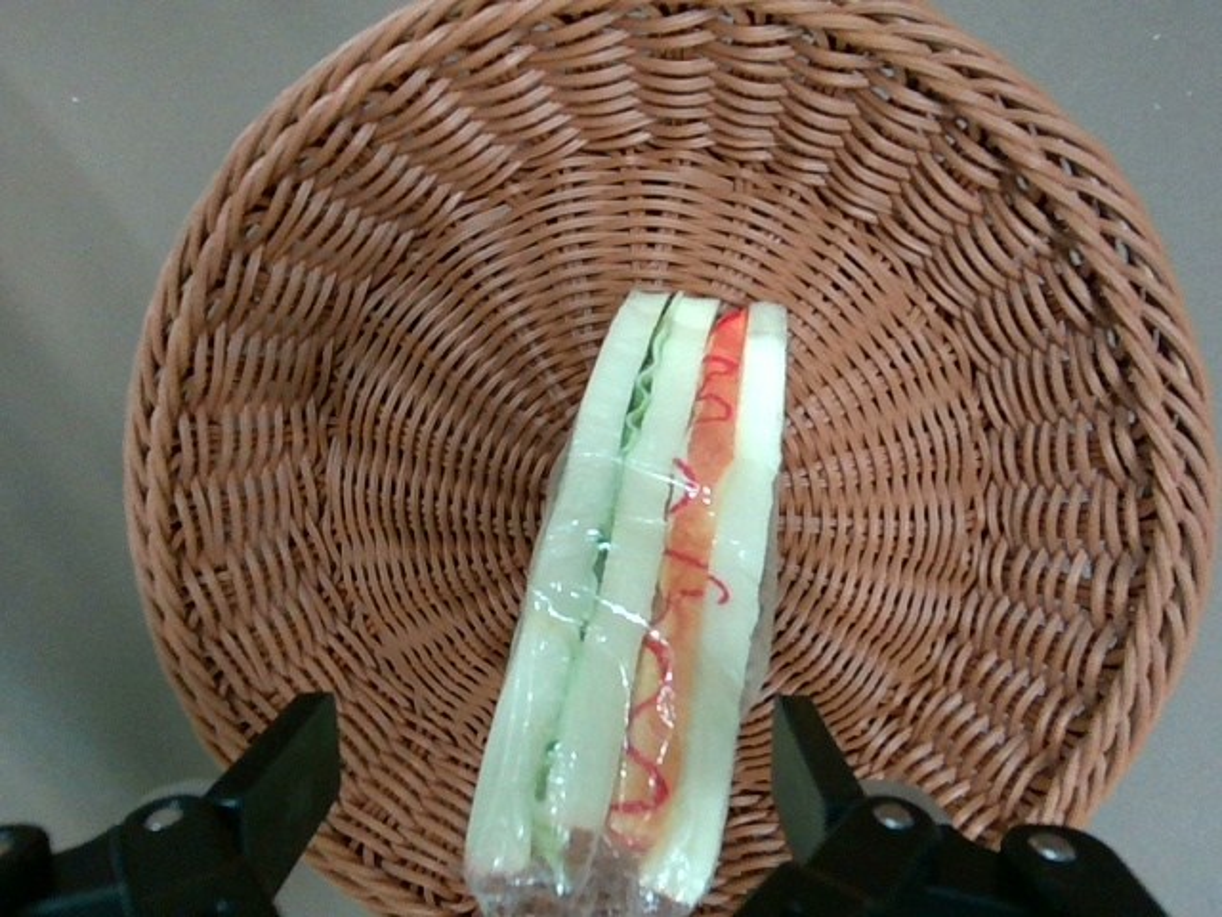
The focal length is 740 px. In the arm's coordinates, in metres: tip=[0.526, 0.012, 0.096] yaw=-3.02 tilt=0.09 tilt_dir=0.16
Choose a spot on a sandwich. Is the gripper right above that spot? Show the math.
Sandwich: at (640, 612)
Going straight down, the gripper lands at: (561, 705)
Offset right in the picture ≈ 0.017 m
Offset up in the picture ≈ 0.023 m
Picture right, in the arm's axes = (cos(yaw), sin(yaw)) = (cos(-3.02), sin(-3.02)) = (-0.993, -0.121)
Picture up, in the arm's axes = (-sin(yaw), cos(yaw)) = (0.121, -0.993)
Move = offset right * picture right + offset up * picture up = 0.017 * (-0.993, -0.121) + 0.023 * (0.121, -0.993) = (-0.014, -0.025) m
Goal = tip + move = (0.526, 0.012) + (-0.014, -0.025) = (0.512, -0.013) m
Distance to move = sqrt((-0.014)^2 + (-0.025)^2) = 0.029 m
Lined up (within 0.02 m)? 0.029 >= 0.02, so no
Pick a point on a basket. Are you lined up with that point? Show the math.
Basket: at (344, 440)
Going straight down, the gripper lands at: (561, 705)
Offset right in the picture ≈ -0.086 m
Offset up in the picture ≈ 0.048 m
Picture right, in the arm's axes = (cos(yaw), sin(yaw)) = (cos(-3.02), sin(-3.02)) = (-0.993, -0.121)
Picture up, in the arm's axes = (-sin(yaw), cos(yaw)) = (0.121, -0.993)
Move = offset right * picture right + offset up * picture up = -0.086 * (-0.993, -0.121) + 0.048 * (0.121, -0.993) = (0.091, -0.037) m
Goal = tip + move = (0.526, 0.012) + (0.091, -0.037) = (0.617, -0.025) m
Distance to move = sqrt(0.091^2 + (-0.037)^2) = 0.098 m
Lined up (within 0.02 m)? 0.098 >= 0.02, so no
